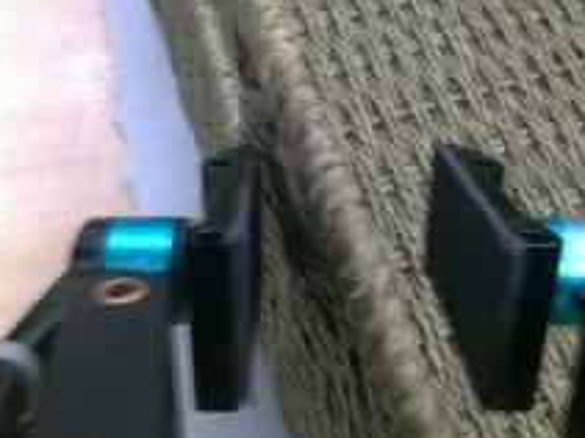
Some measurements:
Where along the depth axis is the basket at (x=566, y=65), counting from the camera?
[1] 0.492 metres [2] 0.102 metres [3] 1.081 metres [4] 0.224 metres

[4] 0.224 metres

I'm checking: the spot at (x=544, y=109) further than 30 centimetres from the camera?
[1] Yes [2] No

[2] No

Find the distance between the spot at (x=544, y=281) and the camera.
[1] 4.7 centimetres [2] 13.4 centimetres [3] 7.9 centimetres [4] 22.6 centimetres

[3] 7.9 centimetres

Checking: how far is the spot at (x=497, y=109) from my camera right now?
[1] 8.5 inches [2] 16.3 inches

[1] 8.5 inches

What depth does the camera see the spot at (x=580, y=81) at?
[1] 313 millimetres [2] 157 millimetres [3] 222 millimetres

[3] 222 millimetres

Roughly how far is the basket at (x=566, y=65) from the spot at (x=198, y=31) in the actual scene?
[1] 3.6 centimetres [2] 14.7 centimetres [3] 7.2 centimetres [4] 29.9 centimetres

[2] 14.7 centimetres

